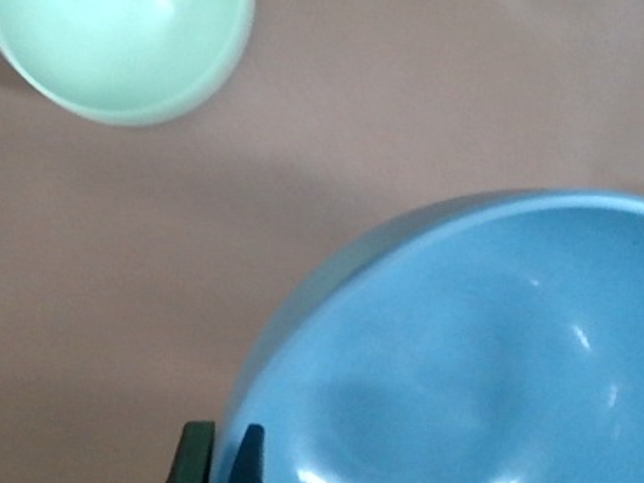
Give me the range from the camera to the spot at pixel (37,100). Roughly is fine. 37 centimetres
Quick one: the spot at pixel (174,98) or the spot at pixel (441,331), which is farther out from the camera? the spot at pixel (174,98)
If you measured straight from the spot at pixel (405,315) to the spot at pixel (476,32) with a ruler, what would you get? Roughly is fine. 38 centimetres
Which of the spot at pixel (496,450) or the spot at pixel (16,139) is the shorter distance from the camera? the spot at pixel (496,450)
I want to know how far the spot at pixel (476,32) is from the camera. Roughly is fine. 51 centimetres
